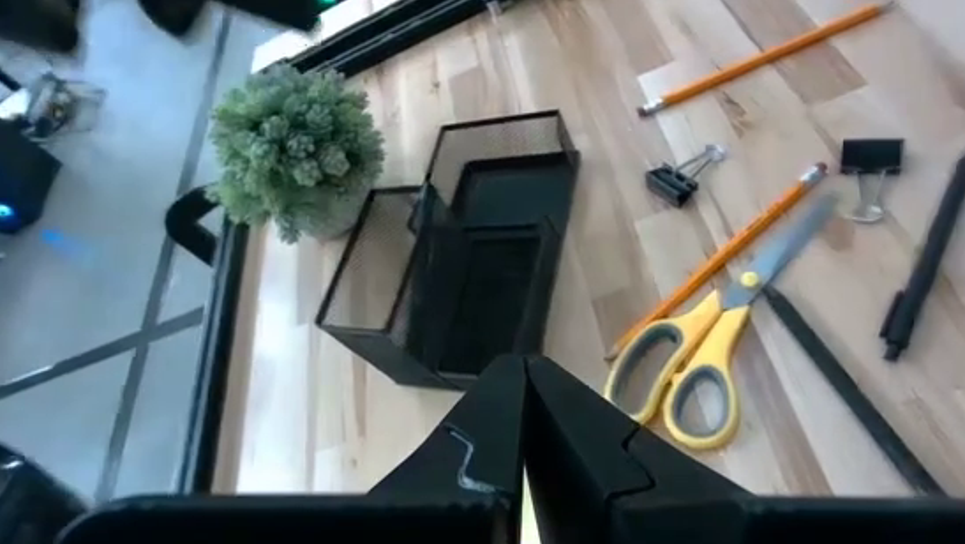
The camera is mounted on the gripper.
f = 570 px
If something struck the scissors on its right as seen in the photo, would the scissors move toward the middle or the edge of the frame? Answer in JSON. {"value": "the middle"}
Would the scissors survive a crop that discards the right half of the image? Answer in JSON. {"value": "no"}
